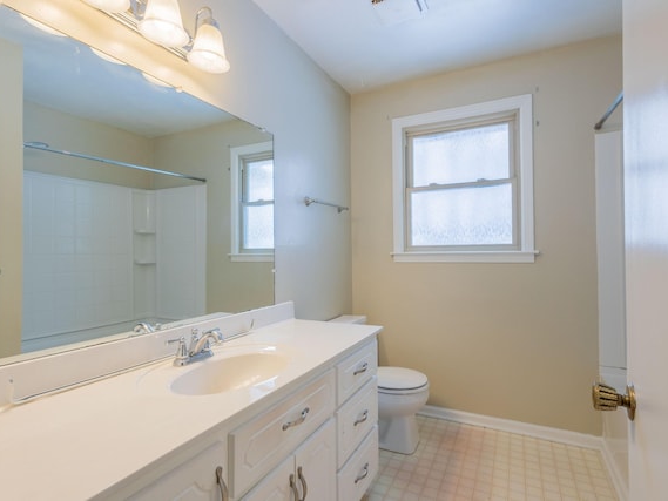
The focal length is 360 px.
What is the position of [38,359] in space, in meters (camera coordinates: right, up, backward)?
(-0.79, -0.29, -0.99)

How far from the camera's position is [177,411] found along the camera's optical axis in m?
0.87

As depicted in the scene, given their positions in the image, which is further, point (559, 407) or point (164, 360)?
point (559, 407)

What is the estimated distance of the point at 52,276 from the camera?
3.43 ft

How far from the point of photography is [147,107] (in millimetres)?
1322

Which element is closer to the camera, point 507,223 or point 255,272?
point 255,272

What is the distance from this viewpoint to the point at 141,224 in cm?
129

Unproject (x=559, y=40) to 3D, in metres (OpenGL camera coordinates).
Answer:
(1.29, 1.20, -2.05)

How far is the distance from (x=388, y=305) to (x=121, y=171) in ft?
6.25

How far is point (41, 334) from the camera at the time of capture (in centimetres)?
103

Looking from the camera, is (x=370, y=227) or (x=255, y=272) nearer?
(x=255, y=272)

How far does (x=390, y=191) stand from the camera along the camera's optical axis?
8.61 ft

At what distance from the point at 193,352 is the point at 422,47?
6.72 feet

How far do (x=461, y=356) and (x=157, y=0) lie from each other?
2402 mm

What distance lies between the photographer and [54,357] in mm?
1019

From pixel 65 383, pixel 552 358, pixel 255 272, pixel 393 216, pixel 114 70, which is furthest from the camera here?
pixel 393 216

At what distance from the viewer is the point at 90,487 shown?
610 mm

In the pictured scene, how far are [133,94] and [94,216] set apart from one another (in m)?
0.46

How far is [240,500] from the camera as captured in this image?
899mm

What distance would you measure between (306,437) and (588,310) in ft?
5.94

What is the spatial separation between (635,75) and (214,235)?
4.89ft

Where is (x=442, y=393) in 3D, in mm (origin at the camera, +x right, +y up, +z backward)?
(739, -977, -2455)

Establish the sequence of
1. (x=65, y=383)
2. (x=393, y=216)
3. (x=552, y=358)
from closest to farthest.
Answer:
(x=65, y=383)
(x=552, y=358)
(x=393, y=216)
